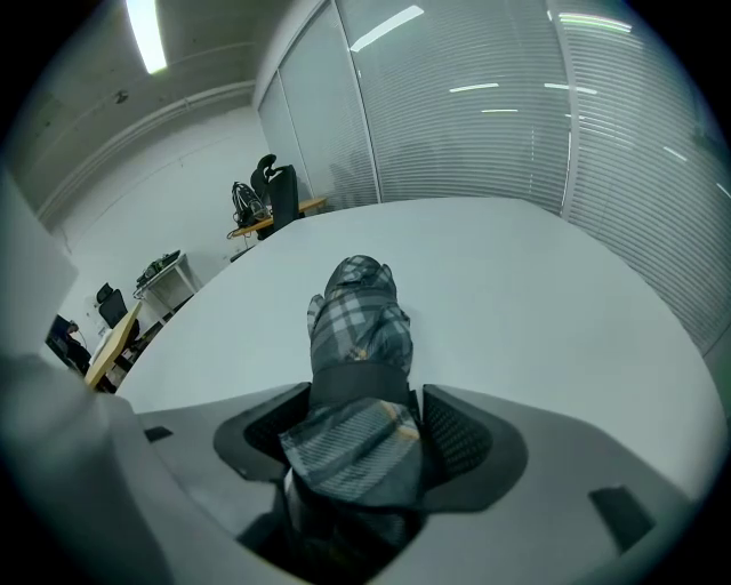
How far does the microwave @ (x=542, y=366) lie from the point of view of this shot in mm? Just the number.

no microwave in this image

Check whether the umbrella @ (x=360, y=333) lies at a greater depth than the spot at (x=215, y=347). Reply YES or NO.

NO

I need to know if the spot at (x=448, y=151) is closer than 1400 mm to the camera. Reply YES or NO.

YES

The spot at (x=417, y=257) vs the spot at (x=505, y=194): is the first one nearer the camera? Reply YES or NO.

YES

